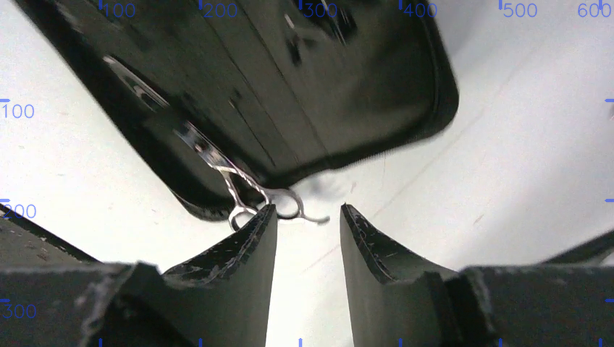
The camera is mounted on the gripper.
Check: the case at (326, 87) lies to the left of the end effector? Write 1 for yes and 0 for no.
0
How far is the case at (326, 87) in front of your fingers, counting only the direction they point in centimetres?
8.2cm
